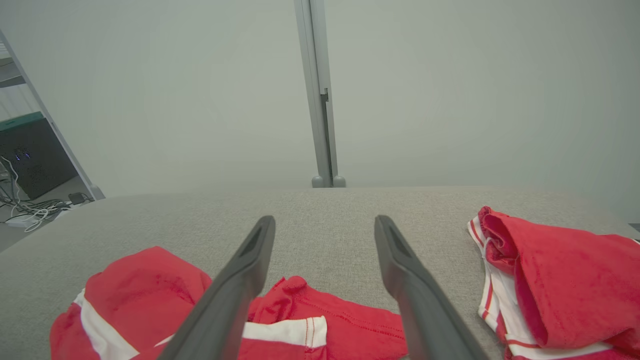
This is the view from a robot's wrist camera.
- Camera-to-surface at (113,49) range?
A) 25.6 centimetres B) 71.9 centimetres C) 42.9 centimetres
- B
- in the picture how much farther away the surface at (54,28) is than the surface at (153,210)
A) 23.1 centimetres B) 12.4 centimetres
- A
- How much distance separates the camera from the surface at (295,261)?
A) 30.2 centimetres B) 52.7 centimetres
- A
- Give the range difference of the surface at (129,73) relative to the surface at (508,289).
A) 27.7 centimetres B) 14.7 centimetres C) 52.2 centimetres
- C
